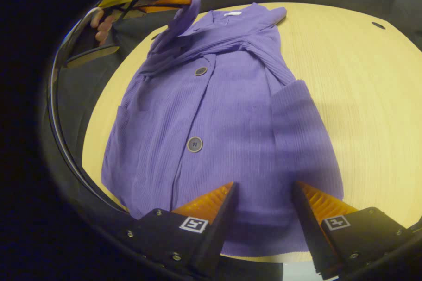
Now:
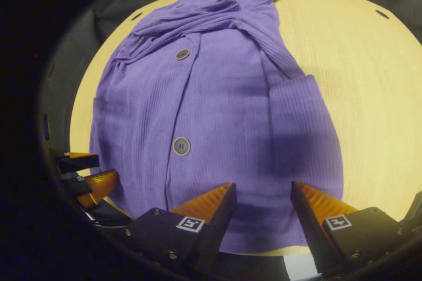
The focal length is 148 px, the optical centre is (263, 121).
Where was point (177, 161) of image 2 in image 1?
[189, 157]
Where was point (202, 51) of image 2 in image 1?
[217, 68]
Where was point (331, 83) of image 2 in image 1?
[327, 91]
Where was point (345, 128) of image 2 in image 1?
[342, 129]
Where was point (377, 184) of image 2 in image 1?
[382, 183]
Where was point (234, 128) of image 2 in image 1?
[241, 129]
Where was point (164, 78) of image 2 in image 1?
[184, 90]
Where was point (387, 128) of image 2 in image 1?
[386, 129]
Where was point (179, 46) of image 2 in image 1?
[198, 65]
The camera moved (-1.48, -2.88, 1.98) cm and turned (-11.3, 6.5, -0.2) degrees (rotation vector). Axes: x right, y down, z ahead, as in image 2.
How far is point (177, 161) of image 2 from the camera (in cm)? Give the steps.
Same point in image 1: (189, 157)
Lens distortion: too large to triangulate
Depth ~ 12.8 cm
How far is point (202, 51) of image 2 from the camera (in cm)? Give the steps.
Same point in image 1: (217, 68)
Lens distortion: too large to triangulate
Depth ~ 15.8 cm
